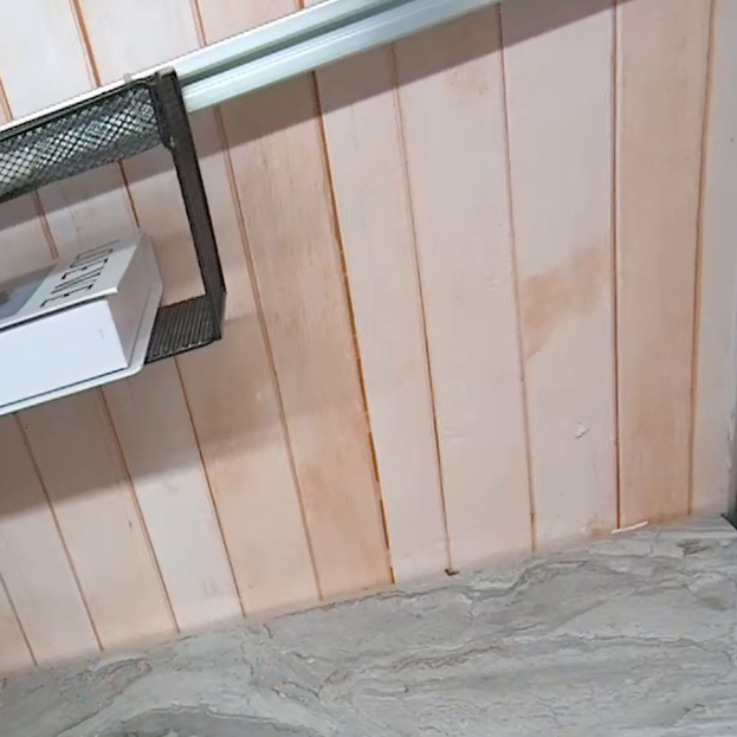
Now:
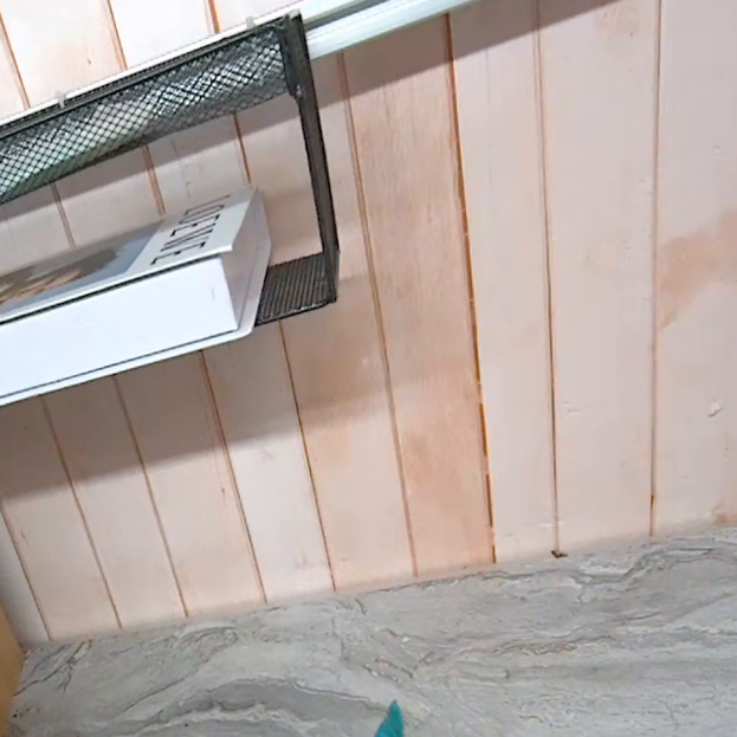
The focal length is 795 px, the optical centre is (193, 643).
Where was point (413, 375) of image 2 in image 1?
[305, 407]
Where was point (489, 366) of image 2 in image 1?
[375, 397]
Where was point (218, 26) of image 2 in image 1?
[98, 81]
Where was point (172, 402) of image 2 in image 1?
[75, 440]
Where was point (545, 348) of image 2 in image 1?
[426, 379]
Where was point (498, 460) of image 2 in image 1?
[390, 485]
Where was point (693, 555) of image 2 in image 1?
[570, 567]
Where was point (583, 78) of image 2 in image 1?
[441, 132]
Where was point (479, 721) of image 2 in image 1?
[382, 734]
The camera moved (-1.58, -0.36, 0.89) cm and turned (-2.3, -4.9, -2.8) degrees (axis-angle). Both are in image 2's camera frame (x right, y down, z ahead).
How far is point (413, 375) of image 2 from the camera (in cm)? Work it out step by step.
Match in image 1: (305, 407)
Lens distortion: small, but non-square pixels can throw off triangulation
Depth ≈ 59.7 cm
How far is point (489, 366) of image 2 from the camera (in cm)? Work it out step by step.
Match in image 1: (375, 397)
Lens distortion: small, but non-square pixels can throw off triangulation
Depth ≈ 58.4 cm
